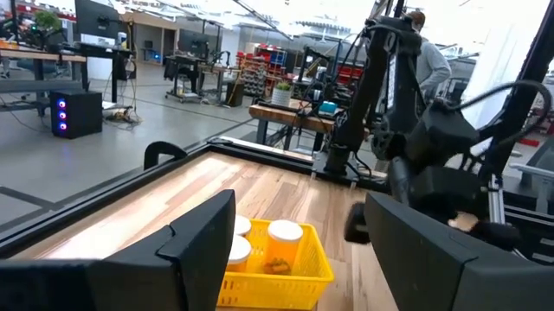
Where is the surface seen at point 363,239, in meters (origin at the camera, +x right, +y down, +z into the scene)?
(0.111, 0.107, 0.366)

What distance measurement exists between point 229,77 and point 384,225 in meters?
5.259

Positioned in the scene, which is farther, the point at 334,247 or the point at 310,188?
the point at 310,188

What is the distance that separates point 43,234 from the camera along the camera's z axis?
378 millimetres

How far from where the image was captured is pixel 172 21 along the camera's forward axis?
472.2cm

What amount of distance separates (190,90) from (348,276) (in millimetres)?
5226

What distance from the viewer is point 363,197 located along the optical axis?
703 millimetres

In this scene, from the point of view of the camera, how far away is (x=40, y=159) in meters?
2.444

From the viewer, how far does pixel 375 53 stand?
0.571 metres

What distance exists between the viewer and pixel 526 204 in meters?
1.493

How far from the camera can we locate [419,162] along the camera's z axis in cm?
36.3

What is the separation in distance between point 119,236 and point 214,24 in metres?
4.924

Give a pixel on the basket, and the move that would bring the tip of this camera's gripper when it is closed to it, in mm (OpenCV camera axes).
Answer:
(286, 280), offset (-2, 114, 195)

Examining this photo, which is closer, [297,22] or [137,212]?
[137,212]

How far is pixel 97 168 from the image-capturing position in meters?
2.463

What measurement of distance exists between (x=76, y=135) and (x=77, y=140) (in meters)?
0.116

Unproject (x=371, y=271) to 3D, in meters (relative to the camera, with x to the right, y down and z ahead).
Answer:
(0.143, 0.176, 0.430)
